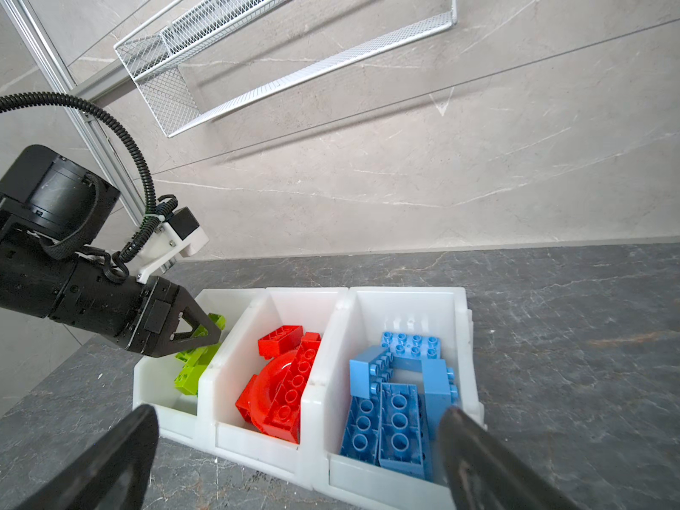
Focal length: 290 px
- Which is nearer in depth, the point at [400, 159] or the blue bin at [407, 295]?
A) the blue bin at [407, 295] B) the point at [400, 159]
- A
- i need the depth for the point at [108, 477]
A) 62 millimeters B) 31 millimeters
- A
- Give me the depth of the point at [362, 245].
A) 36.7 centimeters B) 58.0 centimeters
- B
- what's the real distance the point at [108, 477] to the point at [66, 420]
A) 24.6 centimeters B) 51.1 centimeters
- B
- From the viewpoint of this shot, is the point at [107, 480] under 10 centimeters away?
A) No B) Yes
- B
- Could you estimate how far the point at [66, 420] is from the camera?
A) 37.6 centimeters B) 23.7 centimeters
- A
